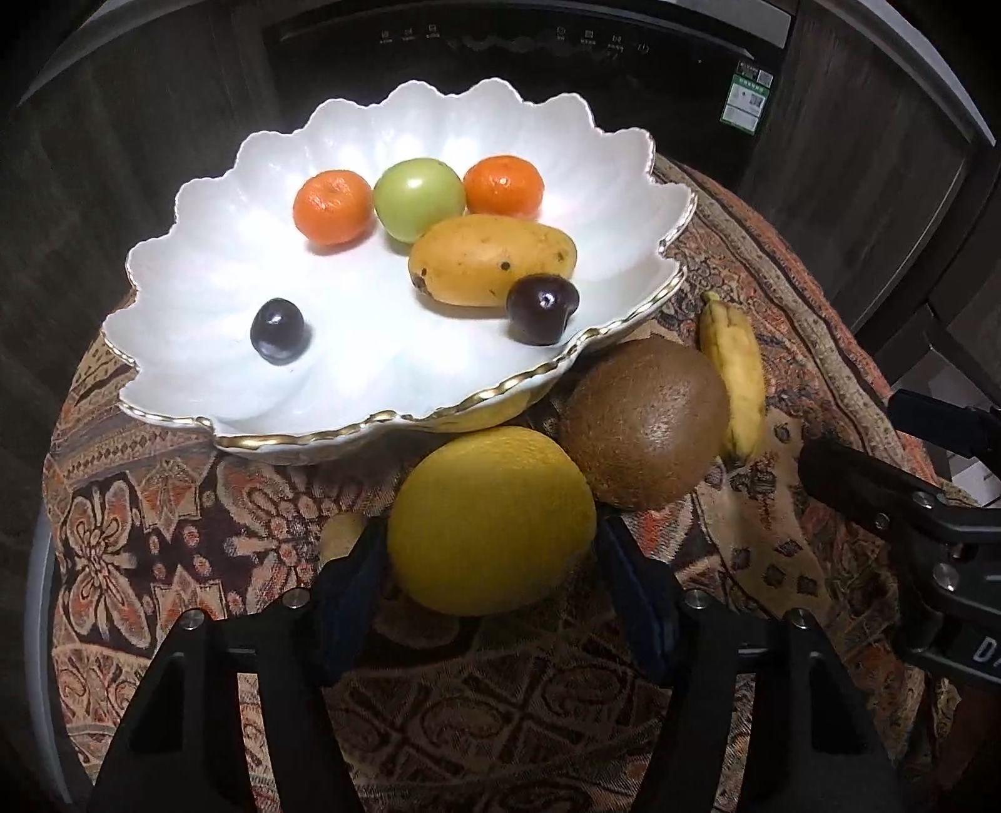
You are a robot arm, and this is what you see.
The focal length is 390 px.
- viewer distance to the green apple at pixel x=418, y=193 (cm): 16.0
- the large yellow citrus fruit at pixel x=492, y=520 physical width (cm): 5.8
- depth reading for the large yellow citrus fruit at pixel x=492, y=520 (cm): 9.2
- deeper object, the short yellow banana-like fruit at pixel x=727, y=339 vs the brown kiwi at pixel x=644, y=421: short yellow banana-like fruit
